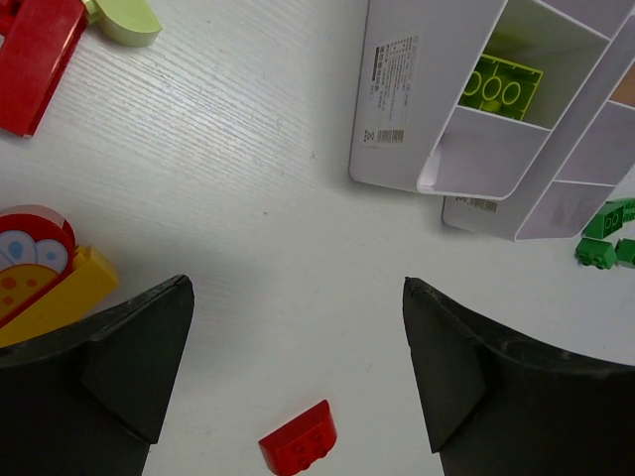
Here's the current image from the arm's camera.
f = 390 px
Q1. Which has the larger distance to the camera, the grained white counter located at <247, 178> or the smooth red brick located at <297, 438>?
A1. smooth red brick

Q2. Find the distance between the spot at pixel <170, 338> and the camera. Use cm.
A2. 12.7

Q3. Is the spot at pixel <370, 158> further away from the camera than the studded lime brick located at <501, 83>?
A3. Yes.

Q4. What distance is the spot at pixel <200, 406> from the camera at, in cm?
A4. 27.0

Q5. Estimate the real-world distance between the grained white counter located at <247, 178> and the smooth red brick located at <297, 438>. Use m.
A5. 0.198

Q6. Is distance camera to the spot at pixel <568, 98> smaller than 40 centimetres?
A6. Yes.

